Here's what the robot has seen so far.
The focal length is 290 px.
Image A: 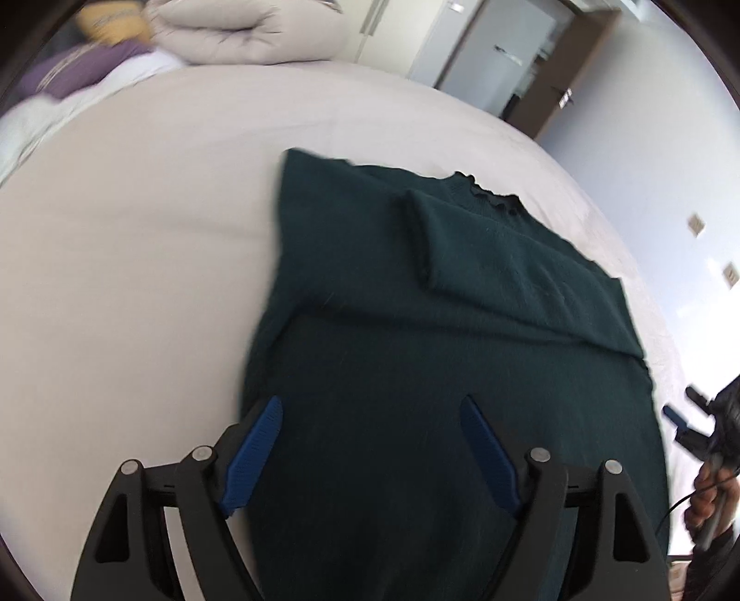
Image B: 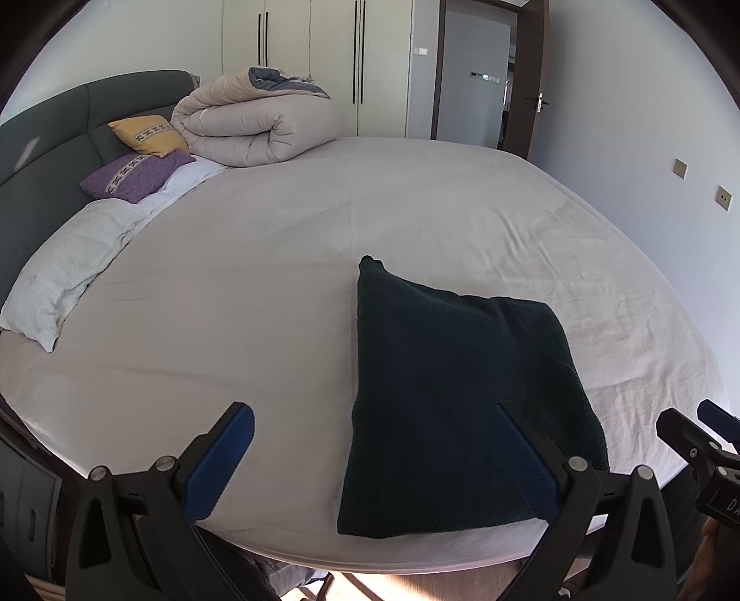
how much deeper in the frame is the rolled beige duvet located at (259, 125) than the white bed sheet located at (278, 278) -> 40.1 cm
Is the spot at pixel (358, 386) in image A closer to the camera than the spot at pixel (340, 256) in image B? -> Yes
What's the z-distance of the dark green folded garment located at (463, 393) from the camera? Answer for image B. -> 23.6 cm
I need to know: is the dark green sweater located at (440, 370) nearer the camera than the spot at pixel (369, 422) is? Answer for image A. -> No
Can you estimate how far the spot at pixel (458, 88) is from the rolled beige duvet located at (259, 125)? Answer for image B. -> 294.6 cm
